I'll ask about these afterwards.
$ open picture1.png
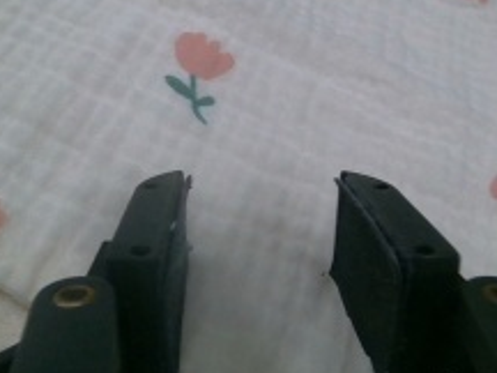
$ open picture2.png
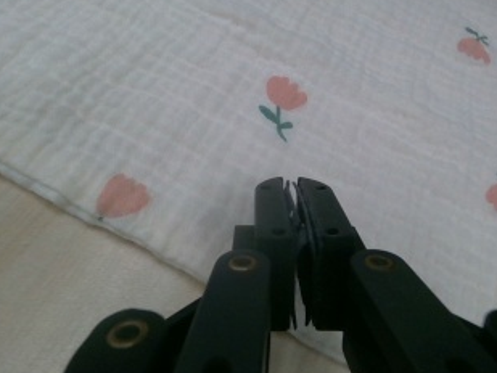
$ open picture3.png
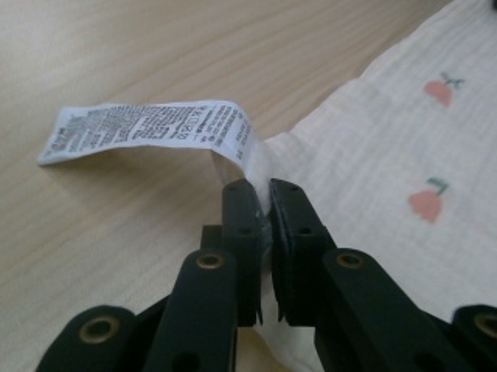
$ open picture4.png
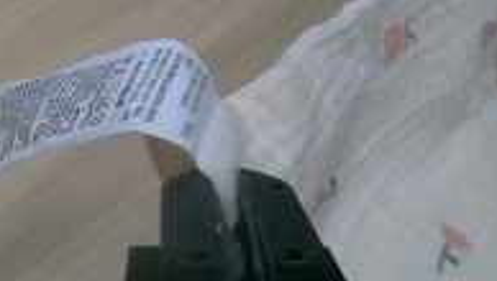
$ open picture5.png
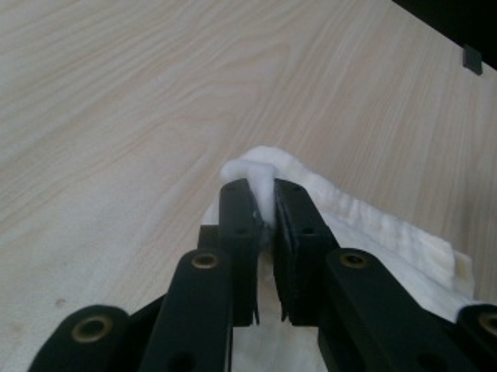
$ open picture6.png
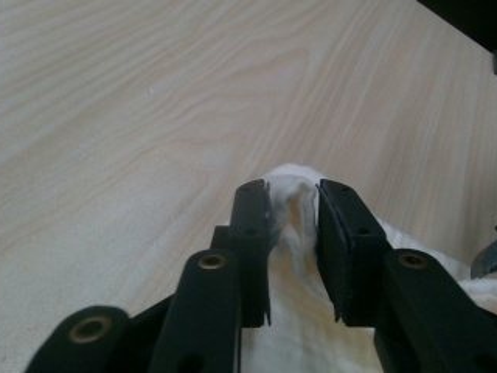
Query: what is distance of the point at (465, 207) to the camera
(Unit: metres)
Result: 0.196 metres.
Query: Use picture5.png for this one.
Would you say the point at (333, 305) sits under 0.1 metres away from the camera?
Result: Yep.
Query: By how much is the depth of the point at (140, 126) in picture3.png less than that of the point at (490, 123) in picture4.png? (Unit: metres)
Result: 0.198 metres.
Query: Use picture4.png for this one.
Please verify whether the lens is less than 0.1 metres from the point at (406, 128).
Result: Nope.
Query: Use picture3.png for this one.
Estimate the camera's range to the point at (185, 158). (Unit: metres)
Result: 0.143 metres.
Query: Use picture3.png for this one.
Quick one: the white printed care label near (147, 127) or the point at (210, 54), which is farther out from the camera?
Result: The point at (210, 54).
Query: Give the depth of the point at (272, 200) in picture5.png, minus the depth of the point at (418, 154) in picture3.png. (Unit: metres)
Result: -0.081 metres.
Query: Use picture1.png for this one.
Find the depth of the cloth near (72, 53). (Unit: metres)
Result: 0.130 metres.
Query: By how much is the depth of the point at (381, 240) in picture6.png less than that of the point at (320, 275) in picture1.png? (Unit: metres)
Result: 0.047 metres.
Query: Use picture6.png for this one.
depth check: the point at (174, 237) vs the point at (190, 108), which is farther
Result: The point at (190, 108).
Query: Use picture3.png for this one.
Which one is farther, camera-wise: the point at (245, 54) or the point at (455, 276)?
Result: The point at (245, 54).
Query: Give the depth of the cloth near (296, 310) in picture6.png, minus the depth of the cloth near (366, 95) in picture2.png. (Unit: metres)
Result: -0.039 metres.
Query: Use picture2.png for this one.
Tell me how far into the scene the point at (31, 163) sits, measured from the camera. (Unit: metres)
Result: 0.111 metres.
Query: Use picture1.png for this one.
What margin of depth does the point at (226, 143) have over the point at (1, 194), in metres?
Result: 0.022 metres.
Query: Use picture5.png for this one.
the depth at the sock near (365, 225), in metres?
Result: 0.184 metres.
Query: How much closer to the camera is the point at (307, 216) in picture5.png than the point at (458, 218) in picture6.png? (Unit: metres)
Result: 0.106 metres.
